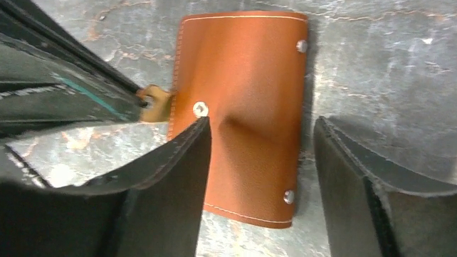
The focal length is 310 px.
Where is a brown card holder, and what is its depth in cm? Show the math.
Location: (238, 75)
Edges: (227, 217), (243, 11)
Apparent size = √((243 − 227)² + (217 − 11)²) = 207 px
Real size ≈ 10.5 cm
Depth = focal length × real size / apparent size = 310 × 10.5 / 207 = 15.7 cm
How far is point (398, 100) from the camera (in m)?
0.138
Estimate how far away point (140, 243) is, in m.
0.066
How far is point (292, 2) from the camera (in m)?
0.165
